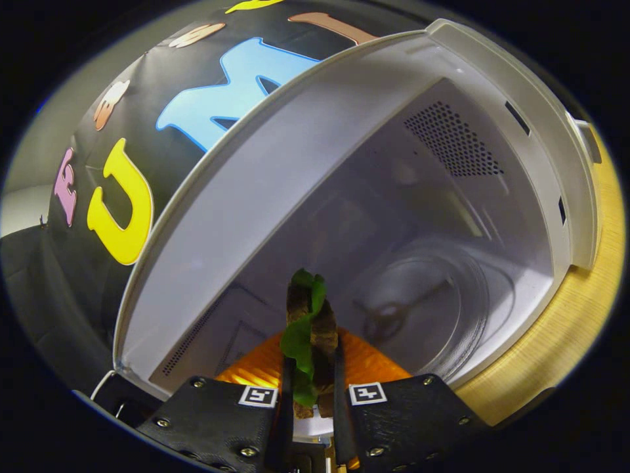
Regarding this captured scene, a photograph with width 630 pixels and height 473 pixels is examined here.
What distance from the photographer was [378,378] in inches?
2.97

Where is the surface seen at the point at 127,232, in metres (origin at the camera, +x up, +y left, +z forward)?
(0.018, 0.446, 0.369)

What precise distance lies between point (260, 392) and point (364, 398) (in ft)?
0.13

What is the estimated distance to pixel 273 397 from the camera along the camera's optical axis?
0.06 metres

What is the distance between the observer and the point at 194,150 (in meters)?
0.34

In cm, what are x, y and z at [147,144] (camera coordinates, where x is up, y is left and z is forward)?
(24.6, 37.5, 33.1)

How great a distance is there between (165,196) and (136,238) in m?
0.14

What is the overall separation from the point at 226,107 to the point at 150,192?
0.25 metres

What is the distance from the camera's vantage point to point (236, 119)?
0.33m

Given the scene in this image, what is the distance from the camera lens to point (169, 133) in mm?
328

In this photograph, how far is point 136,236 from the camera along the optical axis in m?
0.37

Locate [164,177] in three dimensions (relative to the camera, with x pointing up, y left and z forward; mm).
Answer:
(145, 309, 349)

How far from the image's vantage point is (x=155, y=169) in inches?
13.56

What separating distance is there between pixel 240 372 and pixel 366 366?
6.2 centimetres

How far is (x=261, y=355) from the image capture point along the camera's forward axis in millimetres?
96

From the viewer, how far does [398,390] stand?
0.06m

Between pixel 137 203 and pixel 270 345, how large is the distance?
18.77 inches
